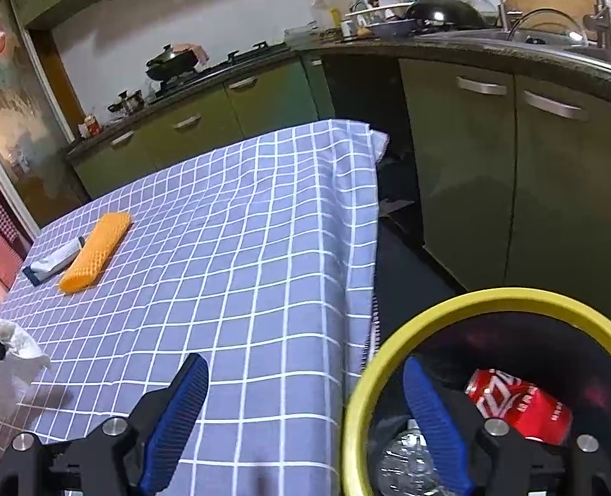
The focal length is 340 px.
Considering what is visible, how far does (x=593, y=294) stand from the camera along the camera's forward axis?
17.68 inches

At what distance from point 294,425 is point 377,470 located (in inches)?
2.90

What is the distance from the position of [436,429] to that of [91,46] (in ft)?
7.791

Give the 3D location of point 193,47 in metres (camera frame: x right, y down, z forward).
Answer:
(-0.580, -1.065, 1.496)

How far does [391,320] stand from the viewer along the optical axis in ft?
3.460

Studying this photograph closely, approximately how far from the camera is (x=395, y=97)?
0.910 metres

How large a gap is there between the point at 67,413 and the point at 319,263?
24.7cm

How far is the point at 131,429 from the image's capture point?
6.8 centimetres

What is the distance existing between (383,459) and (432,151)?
0.835 meters

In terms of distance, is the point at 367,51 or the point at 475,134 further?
the point at 367,51

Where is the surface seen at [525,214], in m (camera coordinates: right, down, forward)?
(0.448, -0.077, 0.588)

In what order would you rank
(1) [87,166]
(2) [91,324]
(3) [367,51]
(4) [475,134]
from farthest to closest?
(1) [87,166] > (3) [367,51] > (4) [475,134] > (2) [91,324]

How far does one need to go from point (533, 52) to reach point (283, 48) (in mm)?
1540

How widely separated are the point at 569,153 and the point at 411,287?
79.1cm

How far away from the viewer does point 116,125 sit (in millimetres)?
1406

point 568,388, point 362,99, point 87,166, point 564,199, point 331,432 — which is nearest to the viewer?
point 331,432

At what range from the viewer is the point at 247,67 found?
1457mm

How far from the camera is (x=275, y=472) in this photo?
14.3 cm

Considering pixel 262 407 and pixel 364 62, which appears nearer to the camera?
pixel 262 407

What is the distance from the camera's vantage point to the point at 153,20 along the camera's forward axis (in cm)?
156.5

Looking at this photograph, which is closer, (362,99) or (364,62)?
(364,62)

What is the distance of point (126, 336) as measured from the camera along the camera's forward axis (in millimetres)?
258

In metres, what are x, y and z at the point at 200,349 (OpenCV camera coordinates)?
(-0.075, 0.071, 0.226)
